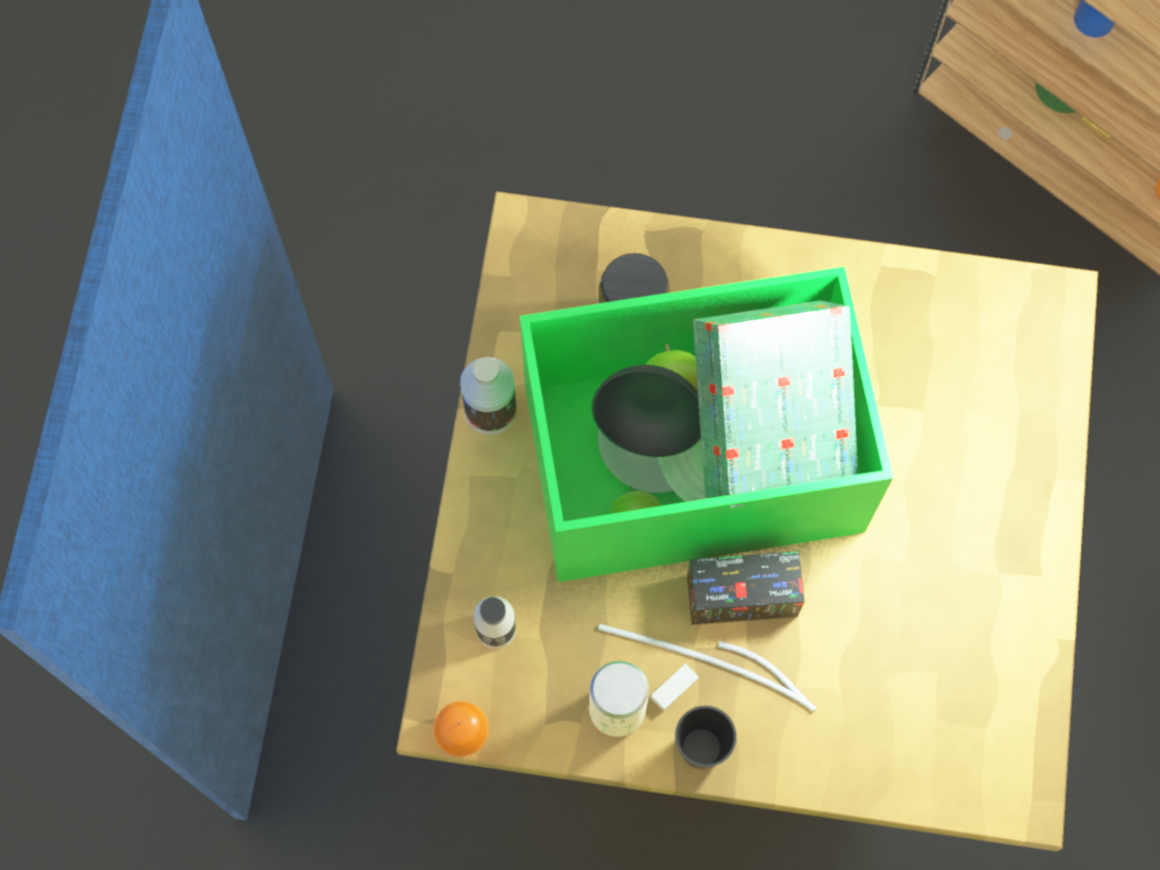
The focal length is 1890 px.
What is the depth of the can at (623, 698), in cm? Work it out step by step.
Physical size ~ 6.4 cm
Edge pixels: (590, 698), (647, 698)
Size in pixels = 647 - 590 = 57 px
Depth = focal length * physical size / size in pixels = 1890 * 6.4 / 57 = 212.2 cm
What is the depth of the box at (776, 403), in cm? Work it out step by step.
Physical size ~ 20.0 cm
Edge pixels: (770, 309), (782, 486)
Size in pixels = sqrt((782 - 770)**2 + (486 - 309)**2) = 177 px
Depth = focal length * physical size / size in pixels = 1890 * 20.0 / 177 = 213.6 cm
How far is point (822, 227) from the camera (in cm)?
342.6
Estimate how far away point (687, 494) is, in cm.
225.8
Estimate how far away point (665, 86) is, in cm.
352.0
